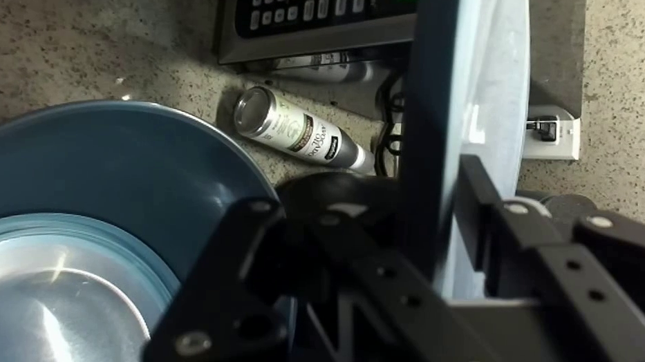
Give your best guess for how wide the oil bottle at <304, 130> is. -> 1.9 in
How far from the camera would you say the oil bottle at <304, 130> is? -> 20.7 in
